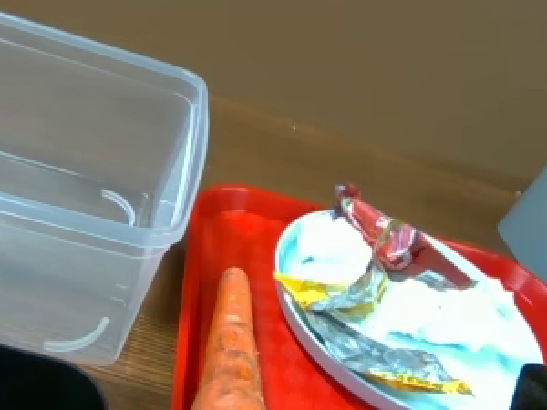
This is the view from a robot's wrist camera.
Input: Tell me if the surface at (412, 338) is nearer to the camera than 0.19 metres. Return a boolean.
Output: false
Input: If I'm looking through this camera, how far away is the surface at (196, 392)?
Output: ~0.299 metres
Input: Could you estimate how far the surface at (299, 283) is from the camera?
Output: ~0.363 metres
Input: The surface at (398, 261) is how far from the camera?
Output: ~0.392 metres
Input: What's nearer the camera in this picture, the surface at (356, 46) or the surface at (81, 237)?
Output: the surface at (81, 237)
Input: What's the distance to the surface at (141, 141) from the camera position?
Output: ~0.378 metres
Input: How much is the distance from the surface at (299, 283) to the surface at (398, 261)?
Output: ~0.072 metres
